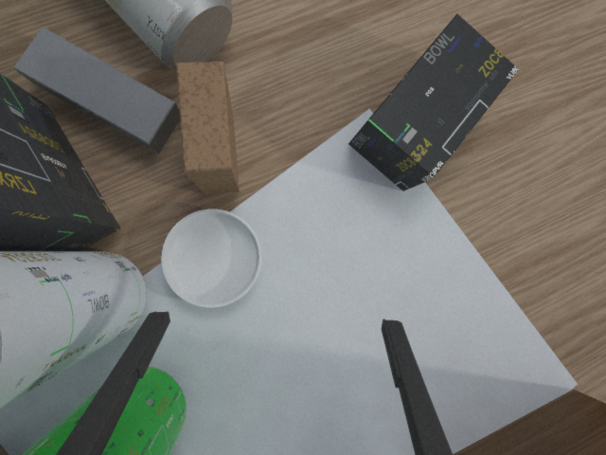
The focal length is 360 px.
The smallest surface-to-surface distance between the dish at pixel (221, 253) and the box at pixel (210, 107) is 1cm.
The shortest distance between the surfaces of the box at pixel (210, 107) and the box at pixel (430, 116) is 8cm.
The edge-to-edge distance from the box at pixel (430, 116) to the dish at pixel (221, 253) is 9cm.
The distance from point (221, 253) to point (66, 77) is 13cm.
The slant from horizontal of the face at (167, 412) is 90 deg.
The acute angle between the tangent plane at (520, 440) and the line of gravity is 0 deg.
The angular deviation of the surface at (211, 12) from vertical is 1 deg.
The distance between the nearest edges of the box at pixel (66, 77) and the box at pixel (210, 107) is 1cm.
